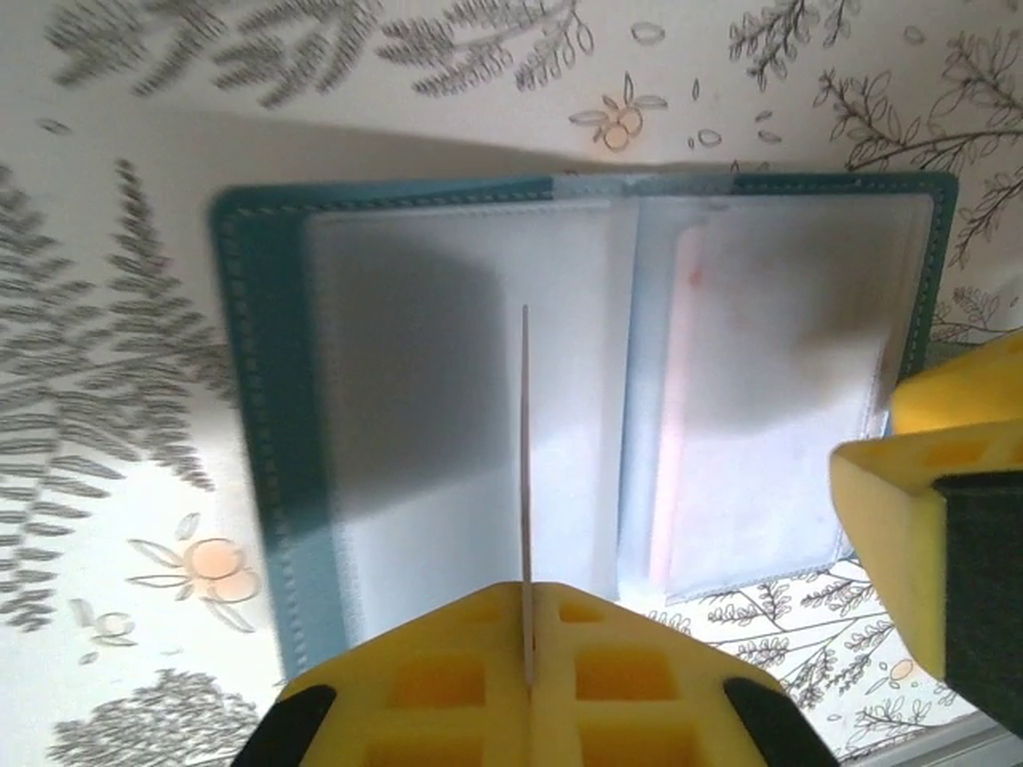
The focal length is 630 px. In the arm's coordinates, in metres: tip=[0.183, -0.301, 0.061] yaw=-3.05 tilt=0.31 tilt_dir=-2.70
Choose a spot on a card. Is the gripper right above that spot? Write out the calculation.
Card: pixel (525, 448)
Spot straight below the gripper: (467, 481)
Gap right in the picture ≈ 0.013 m
Gap up in the picture ≈ 0.007 m
Picture right, in the arm's axes = (cos(yaw), sin(yaw)) = (cos(-3.05), sin(-3.05)) = (-0.996, -0.091)
Picture up, in the arm's axes = (-sin(yaw), cos(yaw)) = (0.091, -0.996)
Move = gap right × picture right + gap up × picture up = 0.013 × (-0.996, -0.091) + 0.007 × (0.091, -0.996) = (-0.012, -0.008) m
New position = tip + move = (0.183, -0.301) + (-0.012, -0.008) = (0.171, -0.309) m
Length of the move = √((-0.012)² + (-0.008)²) = 0.014 m
Lined up (within 0.02 m)? 0.014 < 0.02, so yes
